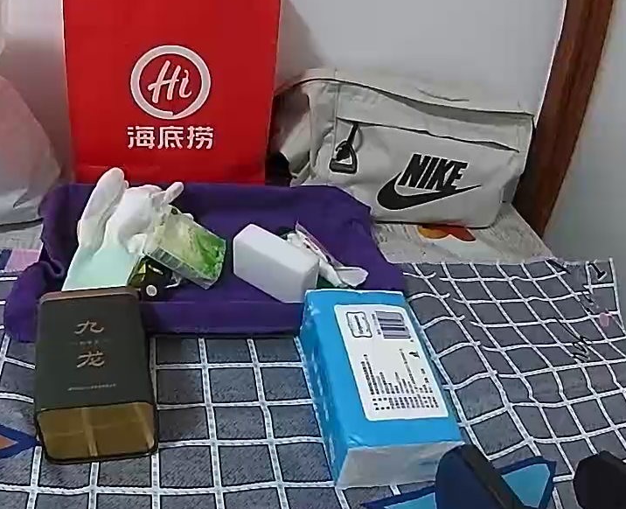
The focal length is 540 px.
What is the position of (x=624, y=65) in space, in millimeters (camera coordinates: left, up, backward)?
(-485, 289, -684)

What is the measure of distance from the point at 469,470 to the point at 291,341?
0.376 metres

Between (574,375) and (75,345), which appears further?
(574,375)

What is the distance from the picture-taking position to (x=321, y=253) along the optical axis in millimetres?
532

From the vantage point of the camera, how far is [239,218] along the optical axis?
61.2 cm

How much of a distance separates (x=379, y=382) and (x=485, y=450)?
0.123m

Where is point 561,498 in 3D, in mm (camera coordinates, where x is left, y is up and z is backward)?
(-208, -186, -367)

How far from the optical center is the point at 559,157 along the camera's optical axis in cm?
82.9

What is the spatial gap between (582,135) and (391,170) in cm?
39.8

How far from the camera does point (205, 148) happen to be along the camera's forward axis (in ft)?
1.934

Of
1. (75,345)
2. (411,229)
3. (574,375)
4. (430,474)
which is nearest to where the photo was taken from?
(75,345)

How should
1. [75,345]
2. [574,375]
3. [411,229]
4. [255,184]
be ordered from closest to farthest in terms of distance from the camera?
[75,345] < [574,375] < [255,184] < [411,229]

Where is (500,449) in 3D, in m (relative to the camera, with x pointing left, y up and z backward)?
(-0.159, -0.154, -0.403)

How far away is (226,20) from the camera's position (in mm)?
515

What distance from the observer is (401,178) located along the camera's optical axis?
643mm

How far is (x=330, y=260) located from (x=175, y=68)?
258mm

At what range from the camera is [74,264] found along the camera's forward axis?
457mm

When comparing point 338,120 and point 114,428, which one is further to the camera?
point 338,120

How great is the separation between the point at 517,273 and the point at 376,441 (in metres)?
0.392

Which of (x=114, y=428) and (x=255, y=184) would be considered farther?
(x=255, y=184)

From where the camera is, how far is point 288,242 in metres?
0.498

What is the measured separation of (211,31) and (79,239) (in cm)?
25.1

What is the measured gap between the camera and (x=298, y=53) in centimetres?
68.0
